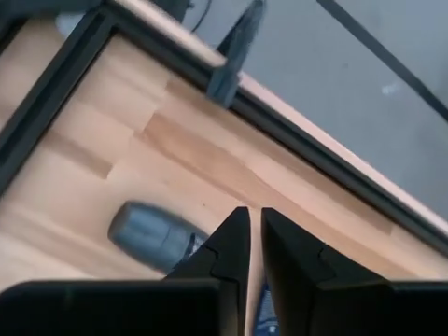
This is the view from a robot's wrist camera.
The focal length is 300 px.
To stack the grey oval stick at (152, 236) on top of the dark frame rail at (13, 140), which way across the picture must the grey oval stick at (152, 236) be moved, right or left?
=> Left.
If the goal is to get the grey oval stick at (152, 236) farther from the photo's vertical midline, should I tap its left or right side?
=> Right.
